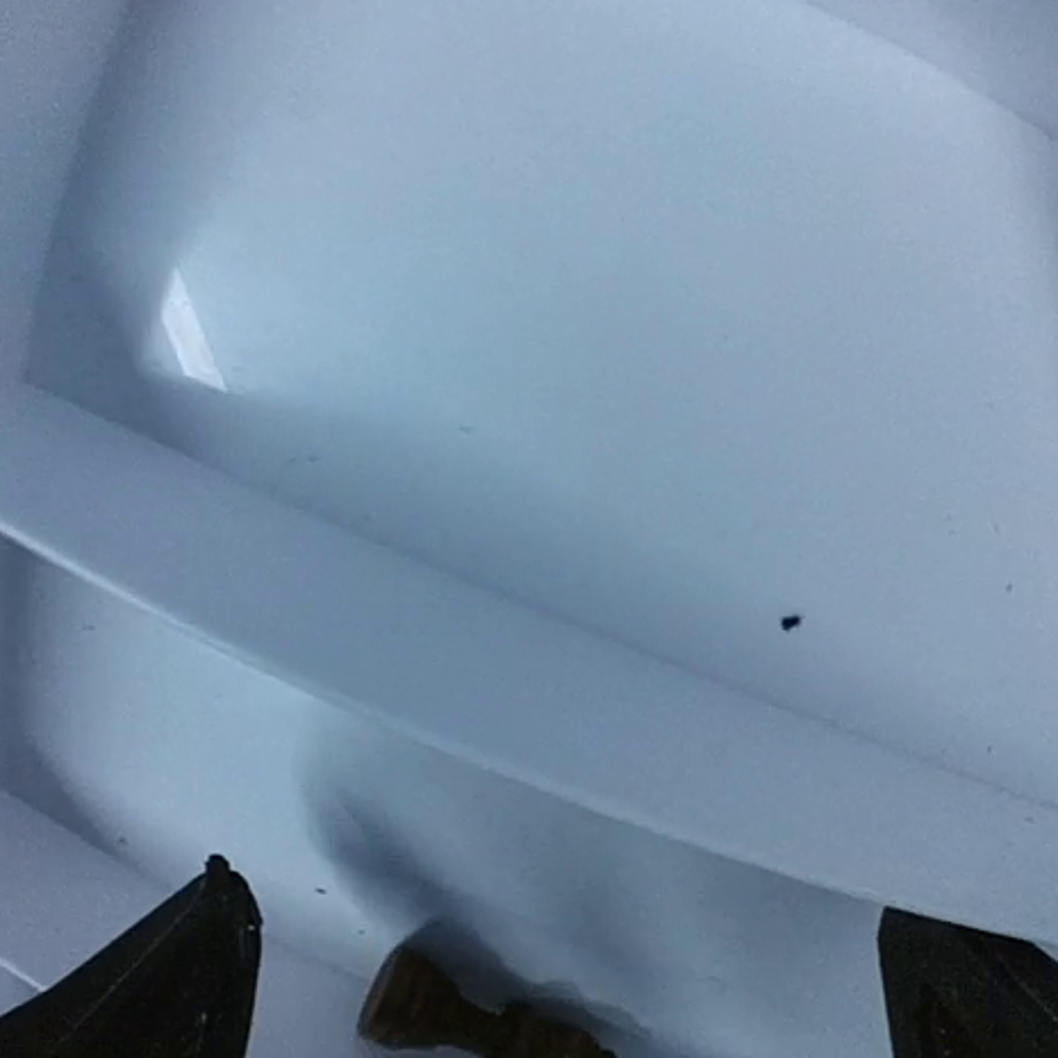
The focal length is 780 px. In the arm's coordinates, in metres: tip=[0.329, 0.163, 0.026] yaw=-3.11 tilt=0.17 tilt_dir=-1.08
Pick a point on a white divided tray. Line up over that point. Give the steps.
White divided tray: pixel (635, 485)
Spot straight below the gripper: (575, 875)
Error right in the image ≈ 0.007 m
Error up in the image ≈ 0.057 m
Image right, in the arm's axes = (cos(yaw), sin(yaw)) = (cos(-3.11), sin(-3.11)) = (-1.000, -0.032)
Image up, in the arm's axes = (-sin(yaw), cos(yaw)) = (0.032, -1.000)
Move = error right × image right + error up × image up = 0.007 × (-1.000, -0.032) + 0.057 × (0.032, -1.000) = (-0.005, -0.057) m
Goal = tip + move = (0.329, 0.163) + (-0.005, -0.057) = (0.324, 0.106) m
Distance to move = √((-0.005)² + (-0.057)²) = 0.057 m
Lined up before moving (within 0.02 m)? 0.057 ≥ 0.02, so no
